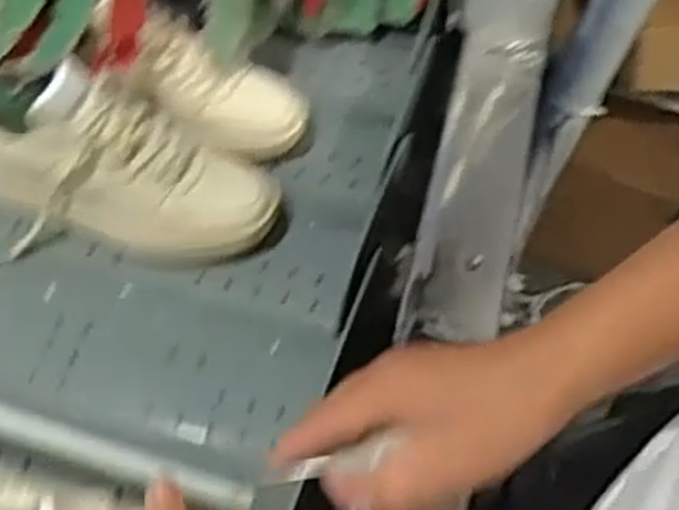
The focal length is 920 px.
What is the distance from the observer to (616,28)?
3.471 ft

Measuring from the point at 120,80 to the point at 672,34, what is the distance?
2.475 ft

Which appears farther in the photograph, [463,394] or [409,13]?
[409,13]

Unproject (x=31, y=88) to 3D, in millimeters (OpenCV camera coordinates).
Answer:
(-256, -138, 743)

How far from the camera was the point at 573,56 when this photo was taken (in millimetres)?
1106

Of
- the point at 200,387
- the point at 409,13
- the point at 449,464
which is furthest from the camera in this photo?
the point at 409,13

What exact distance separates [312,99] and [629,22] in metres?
0.428

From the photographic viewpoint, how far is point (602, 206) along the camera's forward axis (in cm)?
146.4

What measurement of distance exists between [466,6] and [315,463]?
53.3 centimetres

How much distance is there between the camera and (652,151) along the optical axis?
1409mm

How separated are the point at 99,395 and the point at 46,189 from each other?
0.568 ft

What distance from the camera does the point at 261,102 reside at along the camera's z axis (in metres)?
0.814

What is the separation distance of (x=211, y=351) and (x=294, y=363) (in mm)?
68

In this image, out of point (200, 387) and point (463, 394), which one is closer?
point (463, 394)

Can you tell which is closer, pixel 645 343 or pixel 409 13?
pixel 645 343

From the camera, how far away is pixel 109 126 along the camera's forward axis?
2.411 ft

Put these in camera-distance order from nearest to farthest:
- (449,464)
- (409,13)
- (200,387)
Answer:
(449,464) < (200,387) < (409,13)

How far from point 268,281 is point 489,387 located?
0.348 metres

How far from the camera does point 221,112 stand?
80.0cm

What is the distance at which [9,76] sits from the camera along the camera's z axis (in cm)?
73.7

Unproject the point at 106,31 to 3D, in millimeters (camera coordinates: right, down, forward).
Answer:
(-198, -190, 761)

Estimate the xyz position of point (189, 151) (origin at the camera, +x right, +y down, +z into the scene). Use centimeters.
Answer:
(-12.4, -8.6, 75.5)

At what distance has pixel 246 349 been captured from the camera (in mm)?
762
